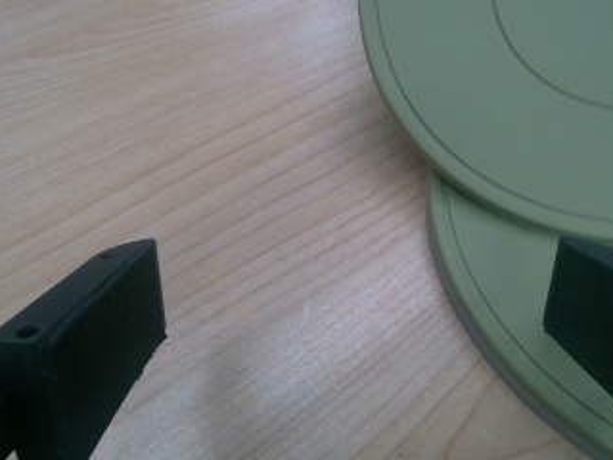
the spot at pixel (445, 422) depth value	110 millimetres
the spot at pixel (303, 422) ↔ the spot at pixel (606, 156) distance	120 millimetres
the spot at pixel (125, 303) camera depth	73 millimetres
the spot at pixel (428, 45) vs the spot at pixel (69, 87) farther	the spot at pixel (69, 87)
